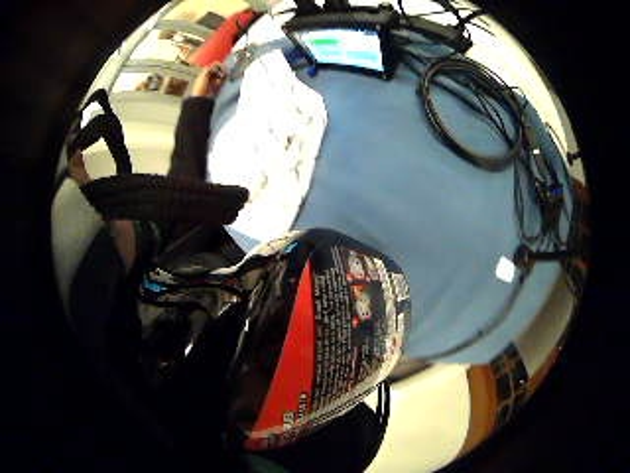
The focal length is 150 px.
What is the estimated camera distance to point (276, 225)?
8.86 inches

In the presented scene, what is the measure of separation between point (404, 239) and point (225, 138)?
345mm

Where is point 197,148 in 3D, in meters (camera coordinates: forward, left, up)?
(0.259, 0.280, 0.179)

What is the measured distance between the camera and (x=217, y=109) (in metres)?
0.241

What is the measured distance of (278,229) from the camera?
22.5 cm

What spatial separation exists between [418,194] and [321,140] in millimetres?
135

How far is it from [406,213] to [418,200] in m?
0.021

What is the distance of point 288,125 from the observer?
0.189 metres

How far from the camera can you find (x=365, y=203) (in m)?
0.177

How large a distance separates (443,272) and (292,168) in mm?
244

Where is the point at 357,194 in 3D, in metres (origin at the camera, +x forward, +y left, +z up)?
(0.178, -0.045, 0.040)

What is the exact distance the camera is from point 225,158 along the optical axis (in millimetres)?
241

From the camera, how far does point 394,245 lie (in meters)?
0.172

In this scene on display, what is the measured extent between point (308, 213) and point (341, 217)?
0.046 meters

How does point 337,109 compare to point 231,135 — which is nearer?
point 337,109

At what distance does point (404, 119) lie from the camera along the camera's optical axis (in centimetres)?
14.1

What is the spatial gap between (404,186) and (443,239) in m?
0.081

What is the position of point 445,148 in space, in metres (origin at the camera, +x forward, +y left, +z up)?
(0.130, -0.146, 0.091)

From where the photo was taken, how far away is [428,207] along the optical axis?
15.1 centimetres
